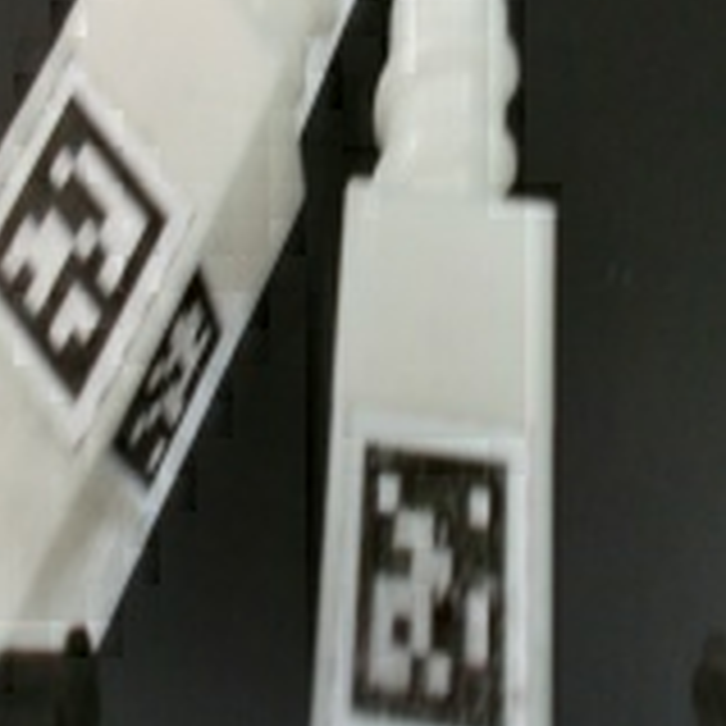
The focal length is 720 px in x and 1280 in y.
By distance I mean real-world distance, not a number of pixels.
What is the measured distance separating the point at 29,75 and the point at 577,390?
11.0 cm

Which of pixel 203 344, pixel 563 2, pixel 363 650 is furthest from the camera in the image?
pixel 563 2

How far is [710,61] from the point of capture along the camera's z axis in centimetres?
14.1

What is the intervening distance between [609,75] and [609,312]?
0.089 ft

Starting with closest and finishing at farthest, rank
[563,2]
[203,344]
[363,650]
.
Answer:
[363,650] < [203,344] < [563,2]

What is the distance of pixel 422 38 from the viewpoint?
0.11 metres

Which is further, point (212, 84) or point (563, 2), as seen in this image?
point (563, 2)

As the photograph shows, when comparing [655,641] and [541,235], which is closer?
[541,235]

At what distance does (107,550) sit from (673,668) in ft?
0.31

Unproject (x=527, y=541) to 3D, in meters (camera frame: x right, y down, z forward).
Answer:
(0.022, 0.013, 0.096)

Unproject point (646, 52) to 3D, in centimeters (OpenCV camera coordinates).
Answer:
(5.5, -3.4, 14.2)

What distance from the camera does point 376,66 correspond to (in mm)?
141

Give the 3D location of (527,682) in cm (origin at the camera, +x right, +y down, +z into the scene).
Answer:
(2.1, 2.3, 9.4)

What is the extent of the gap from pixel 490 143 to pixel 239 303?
0.05 meters

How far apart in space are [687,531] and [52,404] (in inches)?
4.17

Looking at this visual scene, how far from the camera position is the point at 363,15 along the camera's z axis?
14.2 cm

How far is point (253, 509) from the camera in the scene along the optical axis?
129mm

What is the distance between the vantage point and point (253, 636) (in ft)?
0.41

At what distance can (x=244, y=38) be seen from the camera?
0.11 m

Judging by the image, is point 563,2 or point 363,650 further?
point 563,2

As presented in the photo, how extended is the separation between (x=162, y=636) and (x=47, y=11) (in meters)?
0.07

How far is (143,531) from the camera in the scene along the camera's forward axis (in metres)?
0.13

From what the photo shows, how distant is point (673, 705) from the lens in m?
0.12
